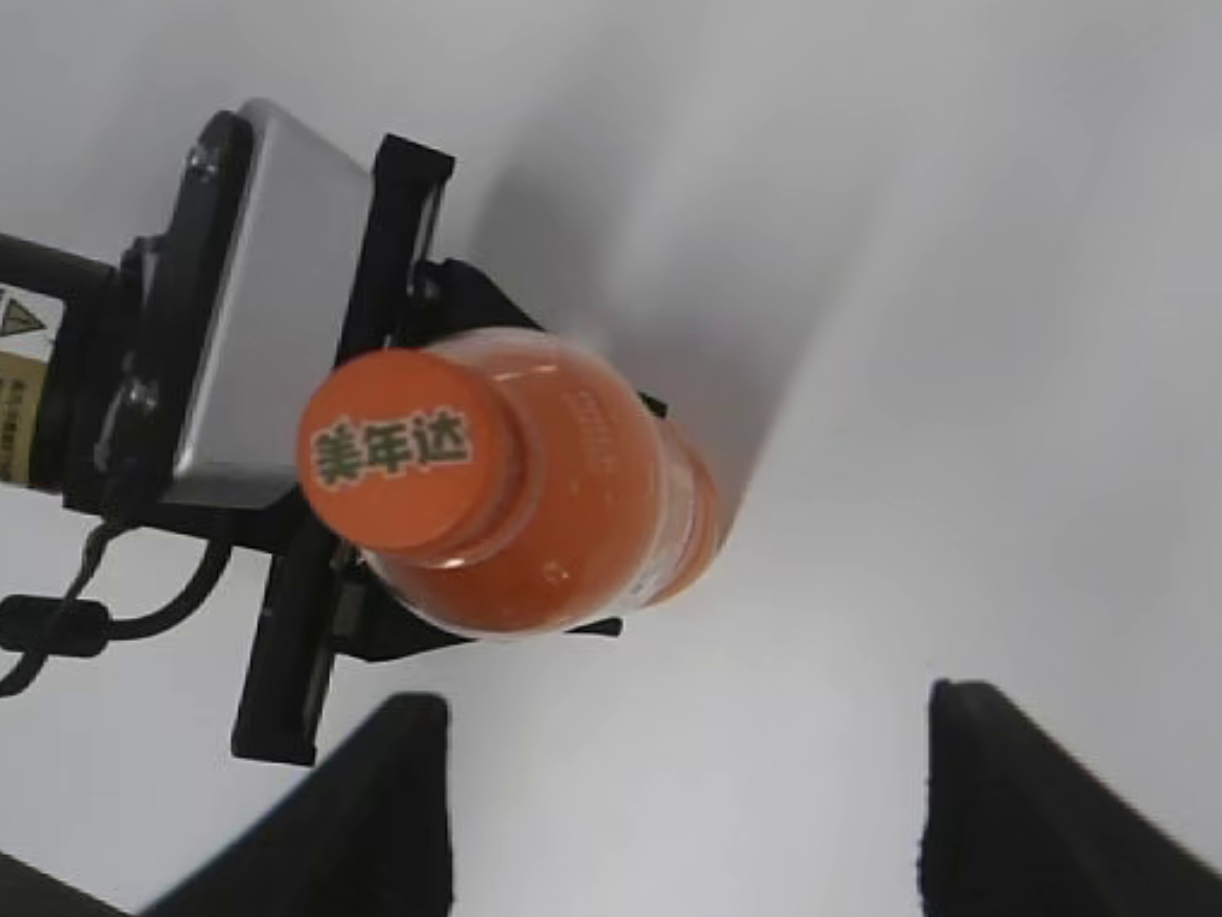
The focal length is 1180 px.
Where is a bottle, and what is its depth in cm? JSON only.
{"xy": [494, 468], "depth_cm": 16.7}
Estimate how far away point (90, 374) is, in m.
0.259
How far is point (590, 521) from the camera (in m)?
0.207
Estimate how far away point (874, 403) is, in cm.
39.8
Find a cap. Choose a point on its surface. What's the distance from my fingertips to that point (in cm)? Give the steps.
Where the fingertips would meet: pixel (688, 781), depth ~ 12.1 cm
Cap: pixel (402, 451), depth ~ 16.5 cm
Forward = object depth - fingertip depth = 16.5 - 12.1 = 4.4 cm
Right of the fingertips ~ -4.0 cm
Down from the fingertips ~ -3.7 cm
Straight-line distance = sqrt(forward**2 + right**2 + down**2) = sqrt(4.4**2 + (-4.0)**2 + (-3.7)**2) = 7.0 cm
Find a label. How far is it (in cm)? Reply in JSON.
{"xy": [18, 323], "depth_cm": 25.5}
